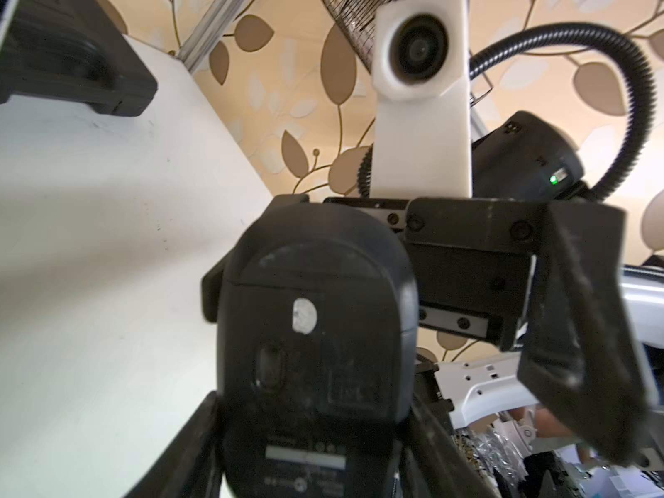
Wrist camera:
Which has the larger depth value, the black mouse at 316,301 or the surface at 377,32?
surface at 377,32

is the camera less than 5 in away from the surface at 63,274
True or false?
False.

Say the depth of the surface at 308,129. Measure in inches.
25.1

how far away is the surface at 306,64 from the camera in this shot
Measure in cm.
60.6

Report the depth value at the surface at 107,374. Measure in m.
0.211

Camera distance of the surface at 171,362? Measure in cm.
25.7

